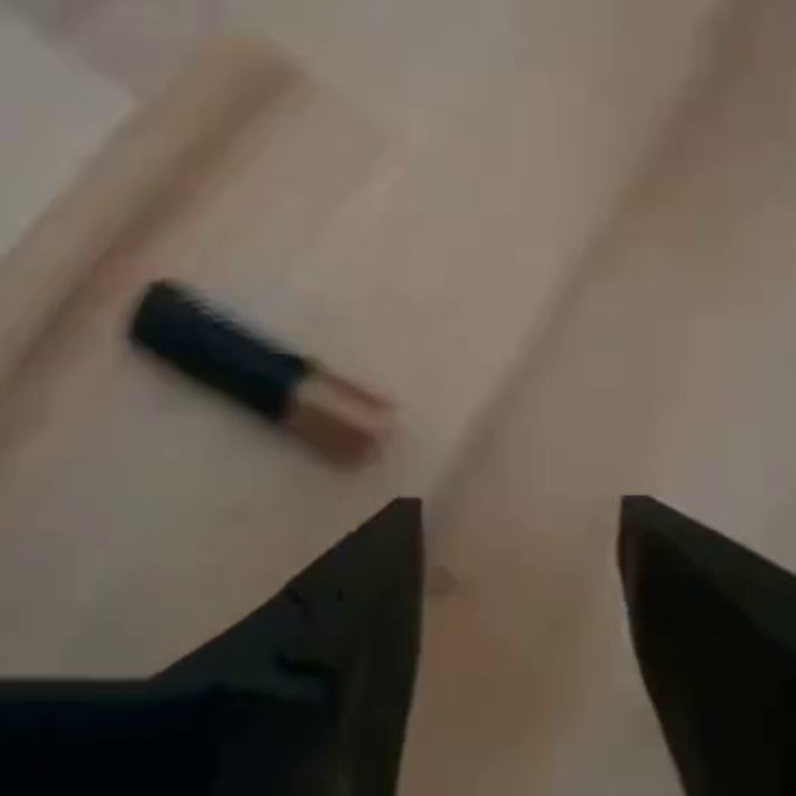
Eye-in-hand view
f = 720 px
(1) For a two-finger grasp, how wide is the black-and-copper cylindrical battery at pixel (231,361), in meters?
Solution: 0.012 meters.
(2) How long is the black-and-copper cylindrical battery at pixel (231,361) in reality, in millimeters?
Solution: 49 millimeters.
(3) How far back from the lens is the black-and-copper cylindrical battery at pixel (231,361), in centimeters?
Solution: 12.6 centimeters.
